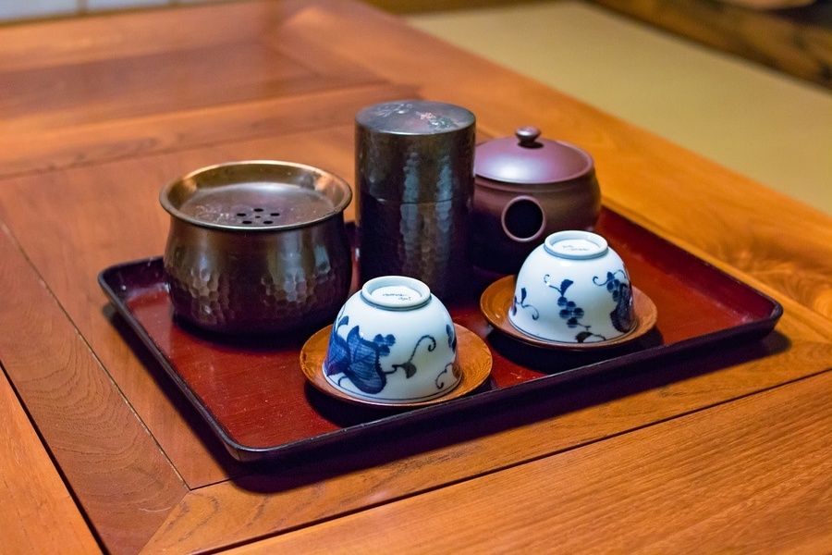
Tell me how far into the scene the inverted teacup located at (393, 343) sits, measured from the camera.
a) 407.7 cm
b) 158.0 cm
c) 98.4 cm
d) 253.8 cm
c
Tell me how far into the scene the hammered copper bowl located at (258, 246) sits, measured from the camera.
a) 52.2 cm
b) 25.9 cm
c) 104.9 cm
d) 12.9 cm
c
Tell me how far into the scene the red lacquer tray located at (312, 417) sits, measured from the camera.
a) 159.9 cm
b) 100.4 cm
b
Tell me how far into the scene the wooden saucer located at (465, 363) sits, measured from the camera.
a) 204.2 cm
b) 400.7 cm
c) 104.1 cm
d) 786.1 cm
c
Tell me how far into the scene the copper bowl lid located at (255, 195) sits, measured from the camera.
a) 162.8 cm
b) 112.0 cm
b
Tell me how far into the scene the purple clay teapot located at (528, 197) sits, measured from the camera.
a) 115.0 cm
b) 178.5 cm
a
